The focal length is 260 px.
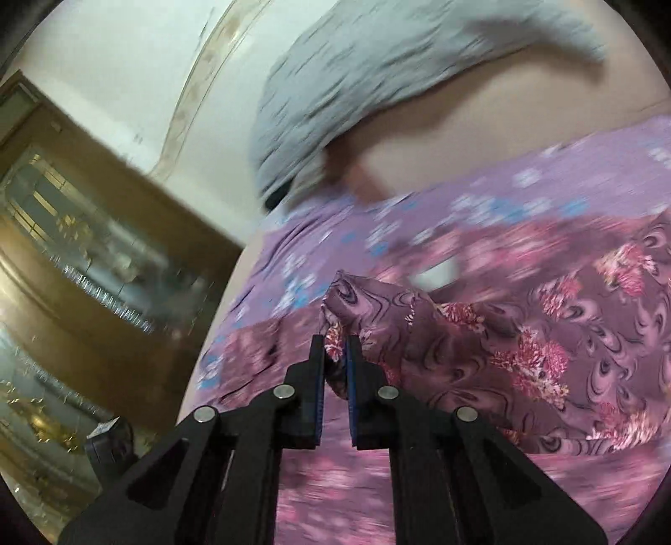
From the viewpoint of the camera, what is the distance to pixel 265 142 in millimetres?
373

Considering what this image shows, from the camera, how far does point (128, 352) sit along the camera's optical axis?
2.494 ft

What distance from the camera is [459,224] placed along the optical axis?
284 mm

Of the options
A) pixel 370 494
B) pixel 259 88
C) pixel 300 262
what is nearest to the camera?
pixel 370 494

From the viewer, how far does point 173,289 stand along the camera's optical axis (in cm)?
98.4

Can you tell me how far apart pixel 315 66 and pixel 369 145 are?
154 mm

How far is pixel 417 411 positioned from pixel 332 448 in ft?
0.679

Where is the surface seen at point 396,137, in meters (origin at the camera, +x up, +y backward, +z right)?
(0.208, -0.340, 0.095)

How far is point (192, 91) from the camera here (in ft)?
1.989

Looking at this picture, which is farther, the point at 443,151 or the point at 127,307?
the point at 127,307

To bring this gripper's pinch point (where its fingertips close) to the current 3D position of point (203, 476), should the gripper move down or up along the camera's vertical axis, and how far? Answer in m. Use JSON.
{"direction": "down", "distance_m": 0.018}

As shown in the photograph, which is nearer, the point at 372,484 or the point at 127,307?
the point at 372,484

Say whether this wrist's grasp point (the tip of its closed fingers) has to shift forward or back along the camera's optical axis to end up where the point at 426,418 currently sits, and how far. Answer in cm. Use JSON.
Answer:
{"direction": "back", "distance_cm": 6.1}

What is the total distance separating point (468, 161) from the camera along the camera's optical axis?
0.311 metres

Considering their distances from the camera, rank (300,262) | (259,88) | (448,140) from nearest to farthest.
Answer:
(448,140), (300,262), (259,88)

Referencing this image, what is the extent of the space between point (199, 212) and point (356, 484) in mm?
1219

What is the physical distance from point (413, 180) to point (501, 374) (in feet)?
1.062

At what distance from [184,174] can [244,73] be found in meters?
0.630

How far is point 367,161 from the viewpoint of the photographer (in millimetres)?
395

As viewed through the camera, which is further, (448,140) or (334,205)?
(334,205)

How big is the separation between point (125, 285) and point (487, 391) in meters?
1.191

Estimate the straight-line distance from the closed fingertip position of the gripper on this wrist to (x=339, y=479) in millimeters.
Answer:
178

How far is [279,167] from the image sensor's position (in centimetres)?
40.3

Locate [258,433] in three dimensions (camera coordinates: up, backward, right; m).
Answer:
(-0.045, -0.062, -0.021)

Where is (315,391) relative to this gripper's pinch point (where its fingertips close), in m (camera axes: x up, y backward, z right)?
(-0.005, 0.044, -0.007)

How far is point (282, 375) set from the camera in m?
0.347

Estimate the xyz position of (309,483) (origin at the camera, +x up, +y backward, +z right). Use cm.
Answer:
(-22.5, -21.3, -2.5)
